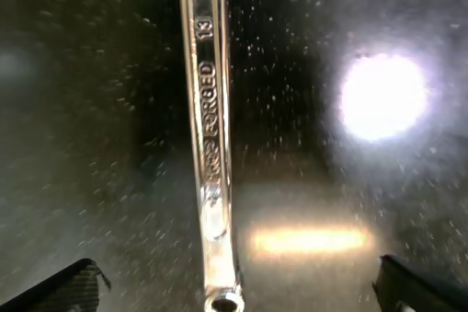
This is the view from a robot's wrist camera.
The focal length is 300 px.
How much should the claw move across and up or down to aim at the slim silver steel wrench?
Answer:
left 0.8 centimeters; up 2.8 centimeters
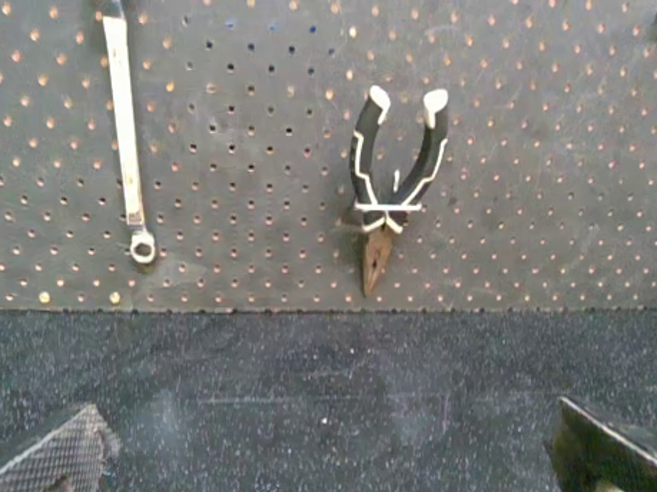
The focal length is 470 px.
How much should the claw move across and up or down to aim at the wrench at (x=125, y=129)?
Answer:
left 13.7 centimeters; up 1.6 centimeters
